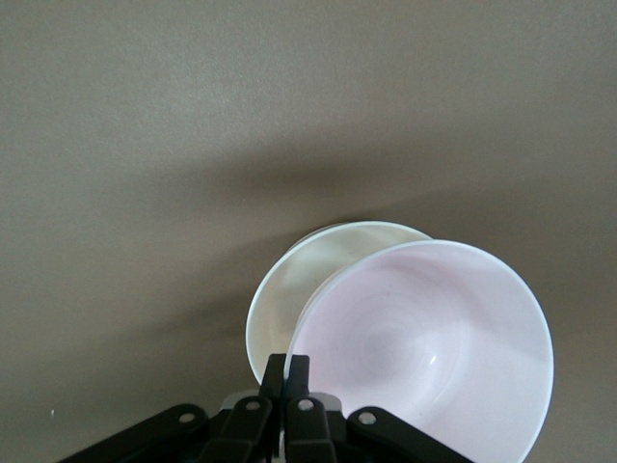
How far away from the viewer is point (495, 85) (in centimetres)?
20.7

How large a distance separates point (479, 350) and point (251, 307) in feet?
0.399

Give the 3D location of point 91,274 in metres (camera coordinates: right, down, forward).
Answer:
(-0.124, 0.022, 0.208)

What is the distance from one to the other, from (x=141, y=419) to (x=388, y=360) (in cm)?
16.4

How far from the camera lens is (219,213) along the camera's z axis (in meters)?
0.208

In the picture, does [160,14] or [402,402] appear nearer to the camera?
[160,14]

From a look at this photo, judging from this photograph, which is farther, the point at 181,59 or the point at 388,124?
the point at 388,124

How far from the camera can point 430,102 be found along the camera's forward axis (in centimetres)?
20.5

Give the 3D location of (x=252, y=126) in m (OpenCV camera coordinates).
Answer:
(-0.031, -0.057, 0.196)

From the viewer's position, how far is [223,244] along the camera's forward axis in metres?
0.213

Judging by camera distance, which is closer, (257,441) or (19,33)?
(257,441)

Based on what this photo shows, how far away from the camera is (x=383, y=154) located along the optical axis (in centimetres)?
20.9

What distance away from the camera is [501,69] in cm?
20.5

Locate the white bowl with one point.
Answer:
(309, 275)

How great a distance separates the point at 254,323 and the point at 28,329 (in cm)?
13.1

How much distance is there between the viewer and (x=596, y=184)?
9.21 inches

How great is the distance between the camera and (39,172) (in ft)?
0.622

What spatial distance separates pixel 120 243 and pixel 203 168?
6.3 centimetres
